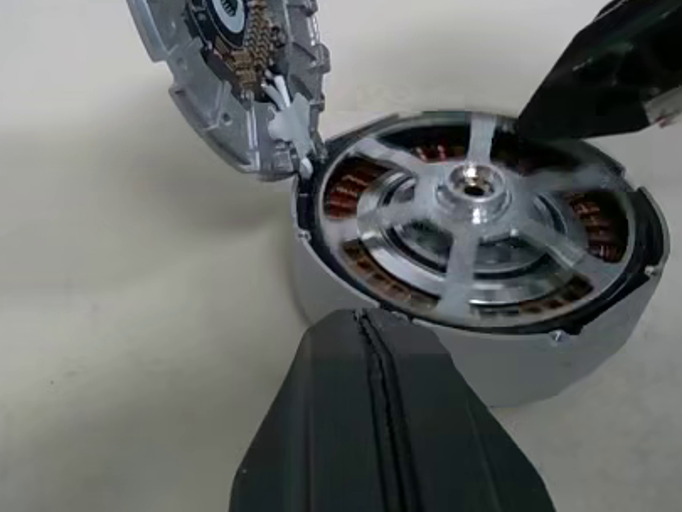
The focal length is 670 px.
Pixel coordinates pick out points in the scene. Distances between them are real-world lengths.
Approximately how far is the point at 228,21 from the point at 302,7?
3.8 cm

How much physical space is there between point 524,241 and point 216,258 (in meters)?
0.084

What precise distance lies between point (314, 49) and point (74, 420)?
0.399 ft

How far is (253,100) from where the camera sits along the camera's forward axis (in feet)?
0.531

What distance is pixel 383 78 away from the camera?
0.270 meters

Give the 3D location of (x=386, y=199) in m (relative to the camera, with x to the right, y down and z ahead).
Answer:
(0.012, -0.015, 0.176)

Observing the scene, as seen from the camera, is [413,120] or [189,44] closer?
[189,44]

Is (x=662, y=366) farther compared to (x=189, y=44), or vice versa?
(x=662, y=366)

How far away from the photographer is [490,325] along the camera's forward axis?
0.139 metres

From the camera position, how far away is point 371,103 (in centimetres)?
25.4

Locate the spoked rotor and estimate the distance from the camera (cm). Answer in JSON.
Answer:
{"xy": [468, 214], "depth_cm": 16.5}

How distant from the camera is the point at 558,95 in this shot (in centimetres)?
17.3

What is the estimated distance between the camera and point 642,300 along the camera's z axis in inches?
5.88

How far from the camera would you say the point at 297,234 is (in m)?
0.157

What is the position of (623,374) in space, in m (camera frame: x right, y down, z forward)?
(0.067, 0.029, 0.162)

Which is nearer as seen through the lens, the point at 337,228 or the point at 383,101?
the point at 337,228

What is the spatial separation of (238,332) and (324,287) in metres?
0.031

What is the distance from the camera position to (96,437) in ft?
0.472
